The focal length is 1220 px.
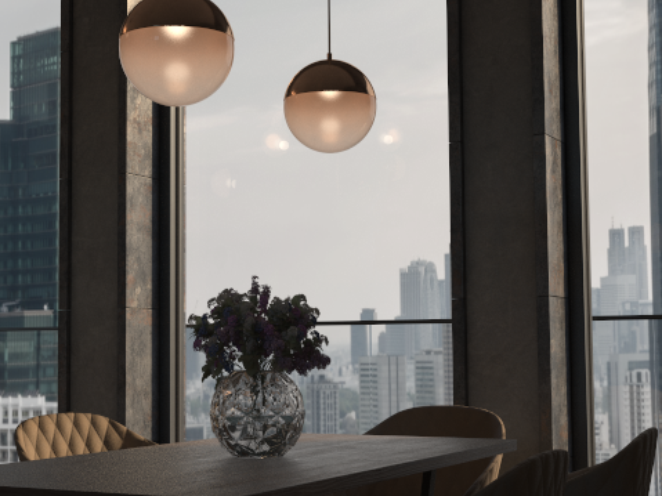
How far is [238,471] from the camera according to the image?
240 cm

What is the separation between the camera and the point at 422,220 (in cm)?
508

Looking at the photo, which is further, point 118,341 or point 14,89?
point 14,89

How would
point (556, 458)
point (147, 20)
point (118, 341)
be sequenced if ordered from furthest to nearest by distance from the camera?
point (118, 341)
point (147, 20)
point (556, 458)

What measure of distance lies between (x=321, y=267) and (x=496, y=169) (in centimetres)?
99

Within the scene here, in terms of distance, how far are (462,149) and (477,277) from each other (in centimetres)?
49

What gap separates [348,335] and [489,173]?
0.99 m

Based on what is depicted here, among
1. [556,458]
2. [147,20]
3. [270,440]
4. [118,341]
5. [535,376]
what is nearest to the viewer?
[556,458]

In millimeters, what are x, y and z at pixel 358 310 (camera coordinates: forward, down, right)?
(5180, 264, 116)

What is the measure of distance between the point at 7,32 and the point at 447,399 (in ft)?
9.81

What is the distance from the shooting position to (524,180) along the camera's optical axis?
4.61 m

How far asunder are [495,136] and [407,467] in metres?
2.31

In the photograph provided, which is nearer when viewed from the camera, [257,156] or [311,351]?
[311,351]

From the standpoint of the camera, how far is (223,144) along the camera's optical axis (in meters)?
5.55

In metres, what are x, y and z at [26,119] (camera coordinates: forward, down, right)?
(6.09, -0.65, -1.53)

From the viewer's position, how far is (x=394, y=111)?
517 centimetres

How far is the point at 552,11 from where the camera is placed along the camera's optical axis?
4.71 m

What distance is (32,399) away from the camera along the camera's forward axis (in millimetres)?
5944

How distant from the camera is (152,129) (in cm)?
561

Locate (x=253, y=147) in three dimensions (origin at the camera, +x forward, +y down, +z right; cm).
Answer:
(547, -45, -35)

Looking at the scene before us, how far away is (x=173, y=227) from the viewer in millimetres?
5620

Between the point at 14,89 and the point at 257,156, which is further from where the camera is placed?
the point at 14,89

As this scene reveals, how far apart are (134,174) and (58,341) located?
0.84 m
